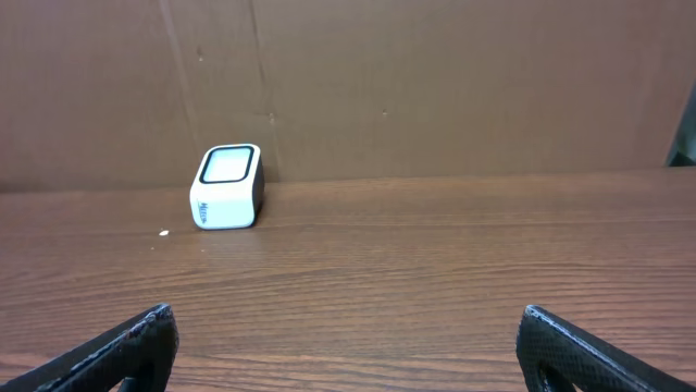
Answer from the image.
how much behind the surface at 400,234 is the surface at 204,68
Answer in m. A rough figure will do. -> 0.11 m
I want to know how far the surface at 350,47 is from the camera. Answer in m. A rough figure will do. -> 0.55 m
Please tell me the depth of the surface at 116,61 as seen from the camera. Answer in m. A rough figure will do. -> 0.58 m
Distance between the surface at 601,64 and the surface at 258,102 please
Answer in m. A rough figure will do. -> 0.55 m
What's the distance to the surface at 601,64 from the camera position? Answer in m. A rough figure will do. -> 0.54 m
